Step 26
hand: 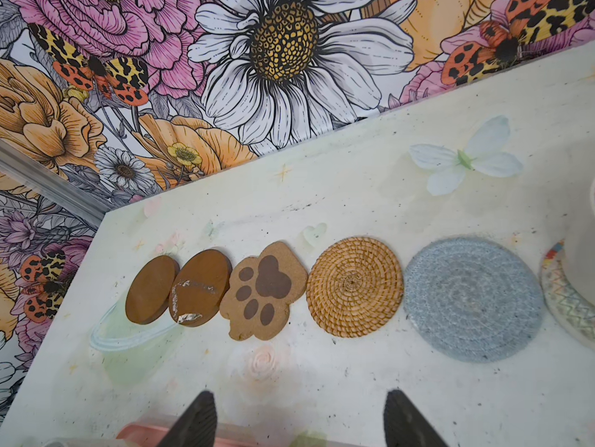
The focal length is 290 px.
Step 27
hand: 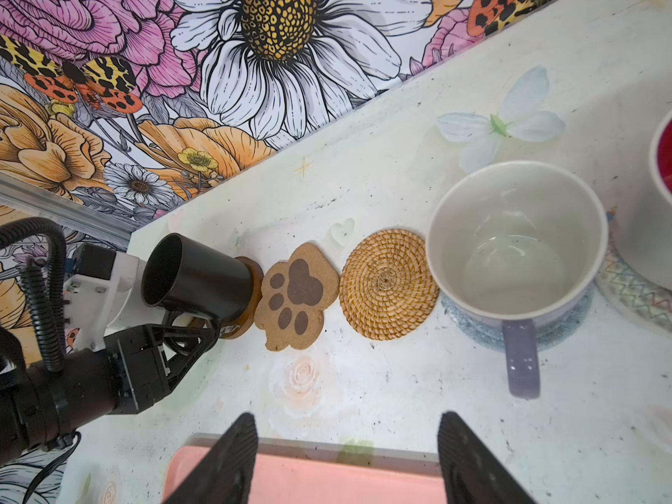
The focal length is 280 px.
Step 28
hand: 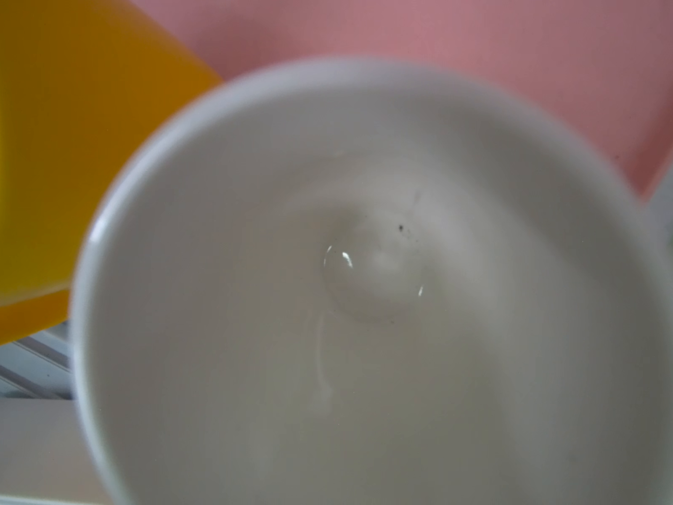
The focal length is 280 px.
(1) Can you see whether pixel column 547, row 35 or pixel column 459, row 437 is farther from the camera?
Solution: pixel column 547, row 35
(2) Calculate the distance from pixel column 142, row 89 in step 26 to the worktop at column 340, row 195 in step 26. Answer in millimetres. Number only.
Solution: 357
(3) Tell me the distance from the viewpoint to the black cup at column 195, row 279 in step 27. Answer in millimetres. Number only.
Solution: 312
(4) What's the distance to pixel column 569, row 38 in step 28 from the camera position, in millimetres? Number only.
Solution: 110
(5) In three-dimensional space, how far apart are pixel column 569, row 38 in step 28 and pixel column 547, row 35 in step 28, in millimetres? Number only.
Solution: 8
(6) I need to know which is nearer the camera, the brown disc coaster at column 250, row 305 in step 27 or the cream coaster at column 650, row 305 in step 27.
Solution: cream coaster
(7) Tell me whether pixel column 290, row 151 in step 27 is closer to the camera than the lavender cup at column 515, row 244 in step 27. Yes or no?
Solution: no
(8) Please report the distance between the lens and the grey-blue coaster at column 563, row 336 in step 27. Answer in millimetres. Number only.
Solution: 189
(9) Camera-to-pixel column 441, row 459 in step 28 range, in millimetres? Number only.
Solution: 76
